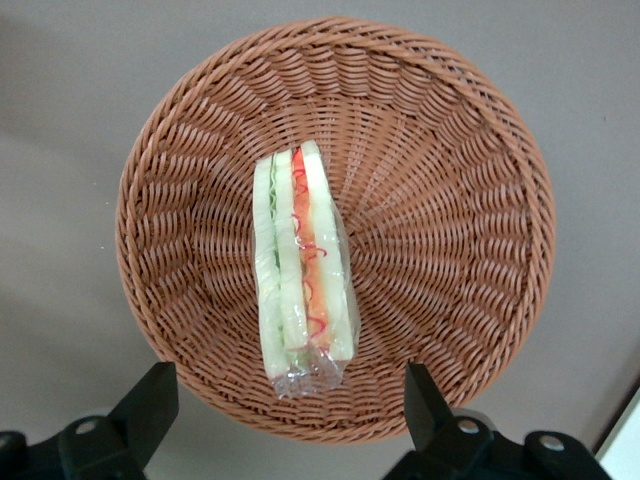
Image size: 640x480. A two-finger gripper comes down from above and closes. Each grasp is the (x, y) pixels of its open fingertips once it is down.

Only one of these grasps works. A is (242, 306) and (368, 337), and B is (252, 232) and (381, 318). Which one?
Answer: A

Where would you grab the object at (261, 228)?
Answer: [[242, 269], [375, 351]]

